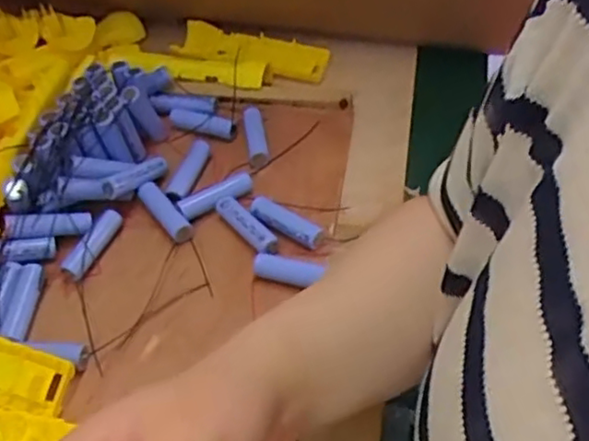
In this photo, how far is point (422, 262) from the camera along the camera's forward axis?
0.38 meters

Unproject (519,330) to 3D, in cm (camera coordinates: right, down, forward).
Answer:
(8.3, 4.1, 24.4)

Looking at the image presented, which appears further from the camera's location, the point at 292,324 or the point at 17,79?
the point at 17,79

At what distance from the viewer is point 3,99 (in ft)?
1.81

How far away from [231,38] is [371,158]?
0.23 metres

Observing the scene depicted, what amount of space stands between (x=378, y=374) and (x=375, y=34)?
449mm

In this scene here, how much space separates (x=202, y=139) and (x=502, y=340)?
0.41 m

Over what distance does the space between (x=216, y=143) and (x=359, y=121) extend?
5.38 inches

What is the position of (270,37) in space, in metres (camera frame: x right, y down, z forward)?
(-0.026, -0.198, 0.713)

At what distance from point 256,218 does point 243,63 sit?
200mm

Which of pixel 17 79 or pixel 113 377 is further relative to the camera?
pixel 17 79

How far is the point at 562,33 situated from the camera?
258 mm

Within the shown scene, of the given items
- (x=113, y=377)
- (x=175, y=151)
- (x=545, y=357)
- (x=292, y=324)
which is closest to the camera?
(x=545, y=357)

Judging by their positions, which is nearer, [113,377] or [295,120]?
[113,377]

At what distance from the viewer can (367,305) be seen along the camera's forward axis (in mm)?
353

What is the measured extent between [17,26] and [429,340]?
0.59m

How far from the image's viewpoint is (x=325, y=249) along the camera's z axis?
524 mm

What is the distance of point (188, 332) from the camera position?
488 mm

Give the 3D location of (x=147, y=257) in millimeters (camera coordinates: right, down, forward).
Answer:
(-120, 30, 537)

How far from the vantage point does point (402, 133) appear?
2.061 feet

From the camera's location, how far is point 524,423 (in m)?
0.23

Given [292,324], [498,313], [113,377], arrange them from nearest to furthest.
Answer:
[498,313], [292,324], [113,377]

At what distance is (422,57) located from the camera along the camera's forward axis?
0.71 meters
